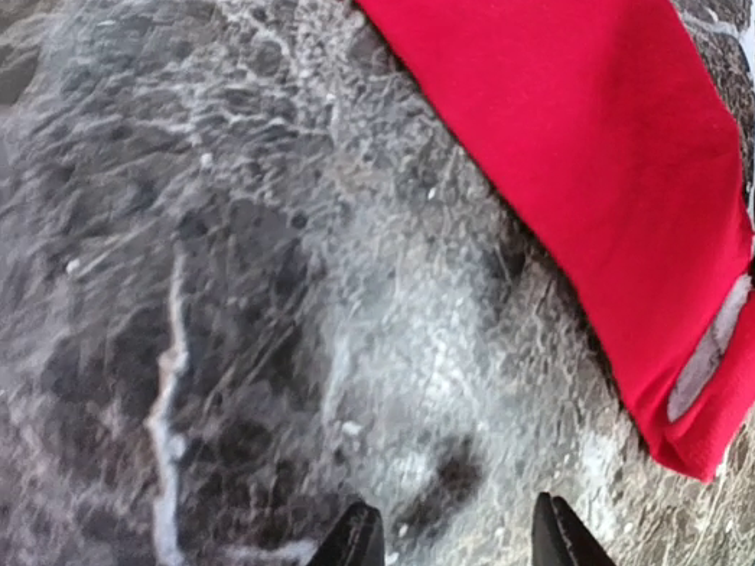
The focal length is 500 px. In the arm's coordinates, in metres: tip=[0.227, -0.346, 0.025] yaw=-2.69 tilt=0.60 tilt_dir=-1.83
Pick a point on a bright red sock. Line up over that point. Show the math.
Bright red sock: at (575, 127)
Spot straight below the gripper: (432, 492)
Offset right in the picture ≈ 0.035 m
Offset up in the picture ≈ 0.082 m
Picture right, in the arm's axes = (cos(yaw), sin(yaw)) = (cos(-2.69), sin(-2.69)) = (-0.900, -0.436)
Picture up, in the arm's axes = (-sin(yaw), cos(yaw)) = (0.436, -0.900)
Move = offset right * picture right + offset up * picture up = 0.035 * (-0.900, -0.436) + 0.082 * (0.436, -0.900) = (0.004, -0.089) m
New position = tip + move = (0.227, -0.346) + (0.004, -0.089) = (0.231, -0.435) m
Distance to move = sqrt(0.004^2 + (-0.089)^2) = 0.089 m
Lined up before moving (within 0.02 m)? 0.089 >= 0.02, so no
